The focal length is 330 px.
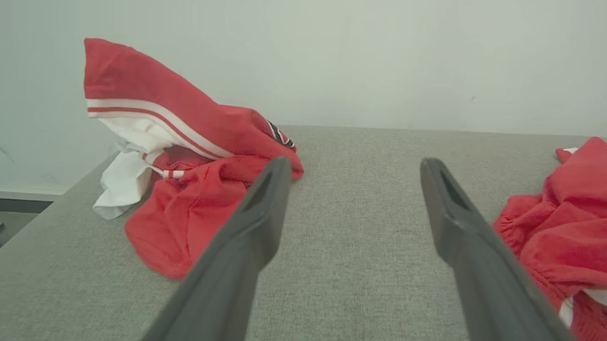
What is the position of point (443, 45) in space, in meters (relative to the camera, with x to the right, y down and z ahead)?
(0.269, -0.245, 0.590)

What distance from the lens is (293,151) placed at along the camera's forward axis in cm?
36.2

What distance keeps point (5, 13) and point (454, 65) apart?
2.927ft

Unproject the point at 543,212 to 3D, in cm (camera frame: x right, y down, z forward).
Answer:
(19.7, 3.5, 24.5)

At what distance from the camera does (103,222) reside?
1.087 ft

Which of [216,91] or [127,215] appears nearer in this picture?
[127,215]

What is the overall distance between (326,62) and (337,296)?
1.643 feet

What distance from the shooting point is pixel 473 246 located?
0.071m

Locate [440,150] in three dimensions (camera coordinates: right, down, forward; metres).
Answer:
(0.181, -0.027, 0.412)

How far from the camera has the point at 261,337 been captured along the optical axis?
0.221 m

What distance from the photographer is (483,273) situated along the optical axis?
65 millimetres

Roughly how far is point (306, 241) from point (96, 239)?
193mm

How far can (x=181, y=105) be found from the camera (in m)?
0.299

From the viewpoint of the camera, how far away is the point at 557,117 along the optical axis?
0.629m

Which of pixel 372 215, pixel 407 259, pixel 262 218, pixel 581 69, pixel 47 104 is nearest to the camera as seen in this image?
pixel 262 218

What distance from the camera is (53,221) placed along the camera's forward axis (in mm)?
340

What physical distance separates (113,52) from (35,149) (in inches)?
27.84

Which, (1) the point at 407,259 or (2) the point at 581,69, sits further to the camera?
(2) the point at 581,69

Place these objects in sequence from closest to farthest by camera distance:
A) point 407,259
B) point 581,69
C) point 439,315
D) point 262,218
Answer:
1. point 262,218
2. point 439,315
3. point 407,259
4. point 581,69

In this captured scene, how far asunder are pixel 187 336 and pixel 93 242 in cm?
30.1

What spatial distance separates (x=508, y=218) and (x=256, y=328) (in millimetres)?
216

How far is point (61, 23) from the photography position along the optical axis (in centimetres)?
65.6

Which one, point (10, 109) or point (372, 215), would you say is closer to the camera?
point (372, 215)
